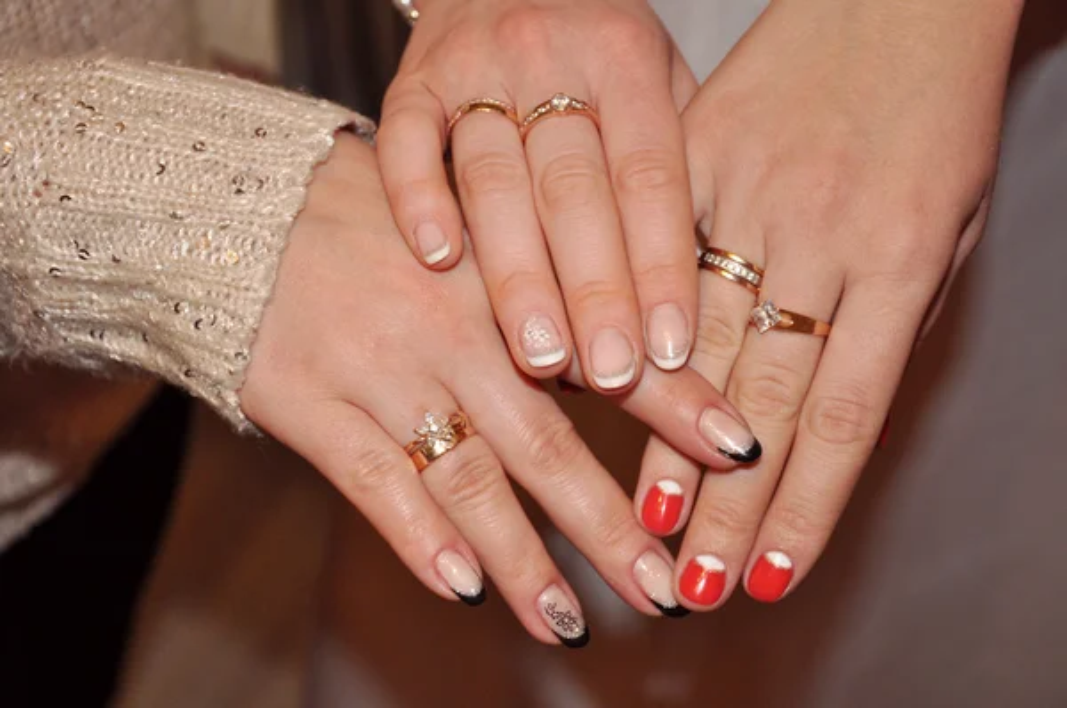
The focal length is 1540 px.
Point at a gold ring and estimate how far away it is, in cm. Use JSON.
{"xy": [557, 111], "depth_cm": 40.8}
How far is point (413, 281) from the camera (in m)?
0.399
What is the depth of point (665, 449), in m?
0.402
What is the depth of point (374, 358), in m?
0.395
